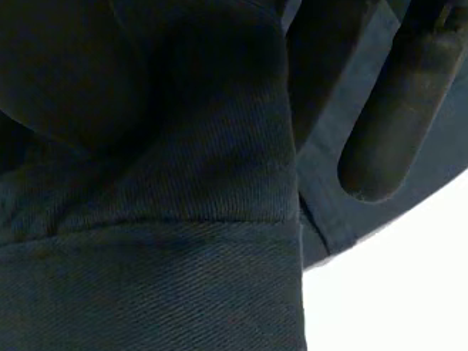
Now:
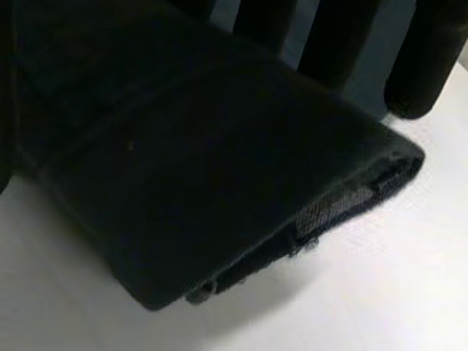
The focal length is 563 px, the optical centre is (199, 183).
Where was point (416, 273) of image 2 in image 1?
out of view
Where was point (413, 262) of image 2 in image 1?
out of view
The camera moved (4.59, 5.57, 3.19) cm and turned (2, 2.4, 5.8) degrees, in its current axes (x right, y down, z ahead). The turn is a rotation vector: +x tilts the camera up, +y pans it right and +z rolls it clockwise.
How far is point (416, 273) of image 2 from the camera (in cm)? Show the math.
Same point in image 1: out of view, so can't triangulate
Estimated depth ≈ 23.1 cm
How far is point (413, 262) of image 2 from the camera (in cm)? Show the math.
Same point in image 1: out of view, so can't triangulate
Estimated depth ≈ 23.6 cm
